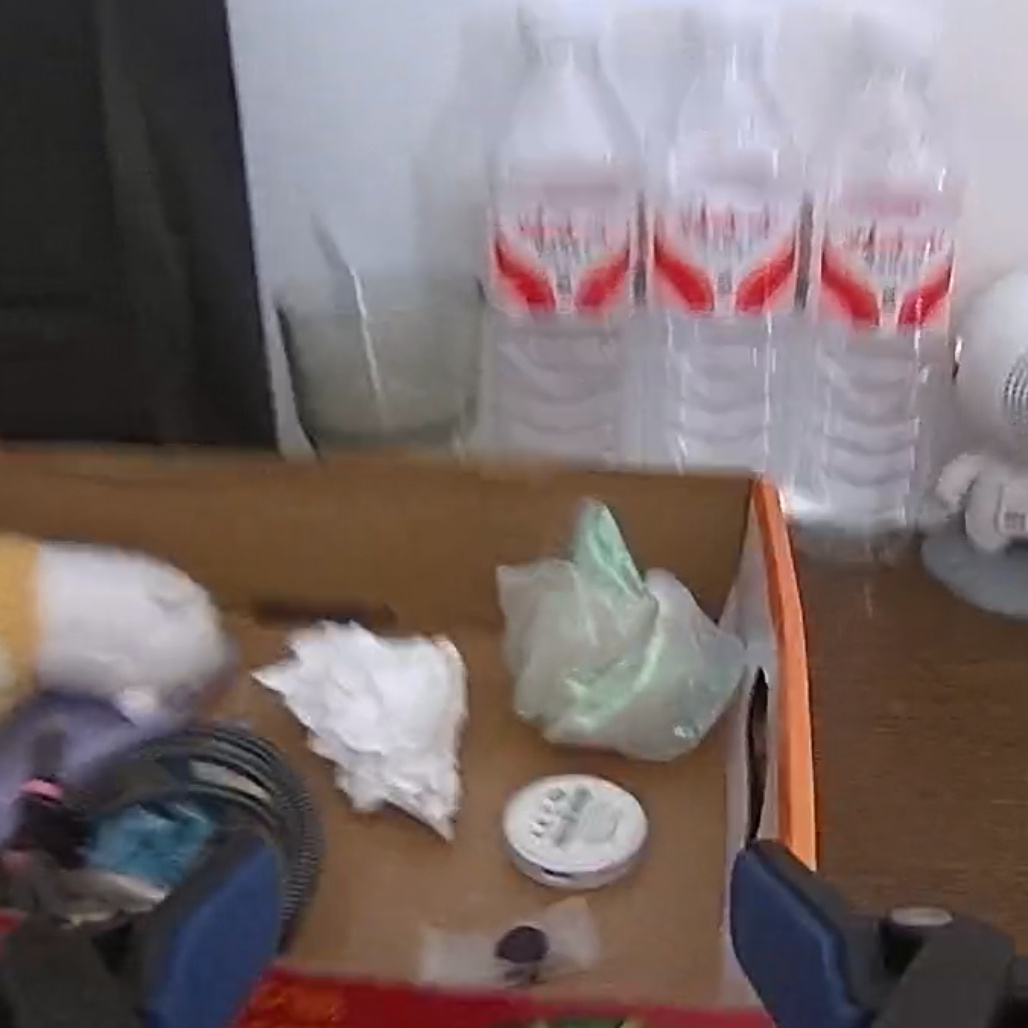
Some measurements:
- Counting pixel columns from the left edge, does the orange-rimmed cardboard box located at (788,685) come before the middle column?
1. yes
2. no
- 2
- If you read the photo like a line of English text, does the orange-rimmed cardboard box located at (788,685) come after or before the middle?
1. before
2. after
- 2
